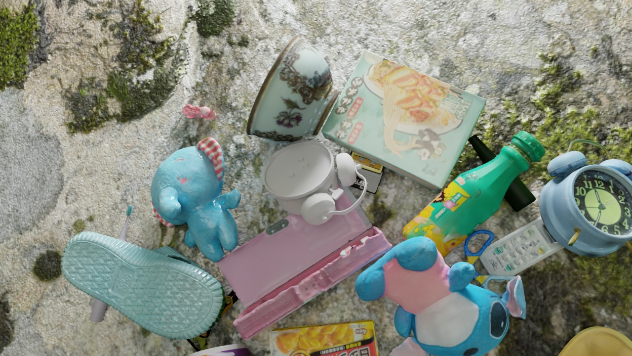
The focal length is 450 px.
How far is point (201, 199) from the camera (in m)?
0.617
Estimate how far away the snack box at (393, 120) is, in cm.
66.4
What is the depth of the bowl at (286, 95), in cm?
66.6
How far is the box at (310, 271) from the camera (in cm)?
63.3
